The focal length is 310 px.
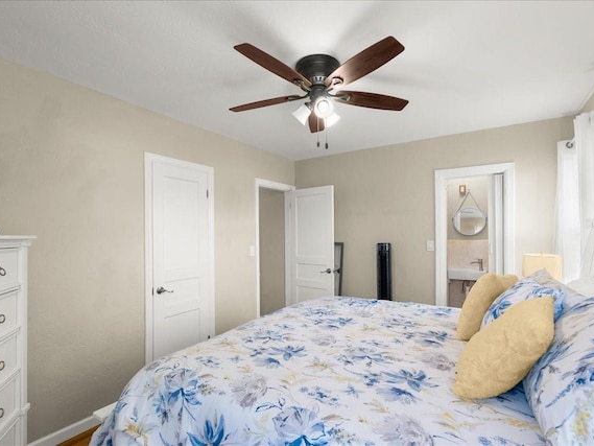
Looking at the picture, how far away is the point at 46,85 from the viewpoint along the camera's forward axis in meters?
2.16

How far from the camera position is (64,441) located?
2173 millimetres

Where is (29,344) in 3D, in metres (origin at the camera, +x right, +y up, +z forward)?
(-1.70, -0.77, 2.03)

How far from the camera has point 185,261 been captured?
307 centimetres

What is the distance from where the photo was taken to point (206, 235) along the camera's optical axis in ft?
10.8

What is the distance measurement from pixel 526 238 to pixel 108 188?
390cm

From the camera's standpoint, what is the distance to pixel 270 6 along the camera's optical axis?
4.99ft

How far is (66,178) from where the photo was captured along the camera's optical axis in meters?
2.26

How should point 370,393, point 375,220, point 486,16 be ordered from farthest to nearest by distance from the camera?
point 375,220, point 486,16, point 370,393

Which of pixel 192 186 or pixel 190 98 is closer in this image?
pixel 190 98

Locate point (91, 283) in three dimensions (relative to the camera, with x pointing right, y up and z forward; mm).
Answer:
(-1530, -452, 2365)

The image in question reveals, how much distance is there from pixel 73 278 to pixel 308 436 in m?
2.07

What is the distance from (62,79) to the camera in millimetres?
2235

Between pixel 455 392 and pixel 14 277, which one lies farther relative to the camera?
pixel 14 277

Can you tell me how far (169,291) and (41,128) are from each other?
5.17ft

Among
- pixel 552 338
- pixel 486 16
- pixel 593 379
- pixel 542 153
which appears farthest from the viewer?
pixel 542 153

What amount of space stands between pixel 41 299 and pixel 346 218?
10.7ft

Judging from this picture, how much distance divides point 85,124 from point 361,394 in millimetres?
2577

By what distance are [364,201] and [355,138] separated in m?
0.86

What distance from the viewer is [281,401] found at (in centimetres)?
116

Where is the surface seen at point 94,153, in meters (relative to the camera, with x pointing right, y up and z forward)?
(-1.54, 0.53, 2.42)

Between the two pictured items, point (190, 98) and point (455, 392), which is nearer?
point (455, 392)

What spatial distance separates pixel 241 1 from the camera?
1491mm
